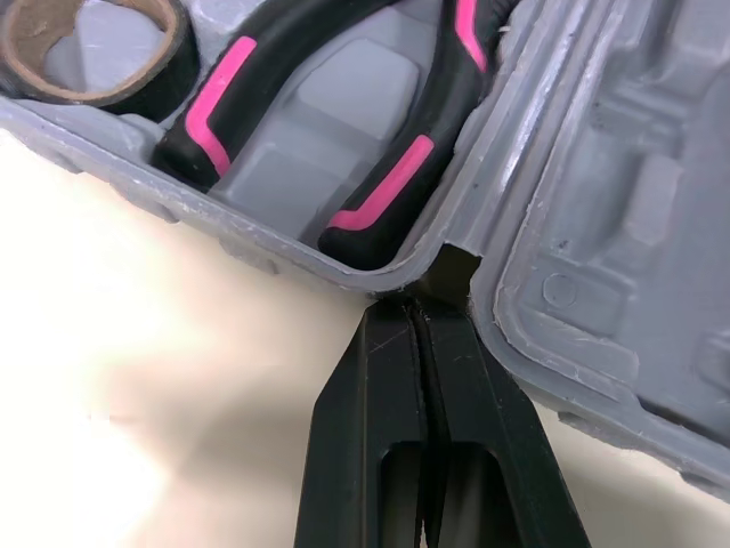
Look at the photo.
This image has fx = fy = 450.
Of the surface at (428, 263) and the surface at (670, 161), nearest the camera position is the surface at (428, 263).
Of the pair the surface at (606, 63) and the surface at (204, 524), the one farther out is the surface at (606, 63).
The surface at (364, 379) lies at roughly 2.5 in from the camera.
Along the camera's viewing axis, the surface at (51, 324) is 3.9 in out.
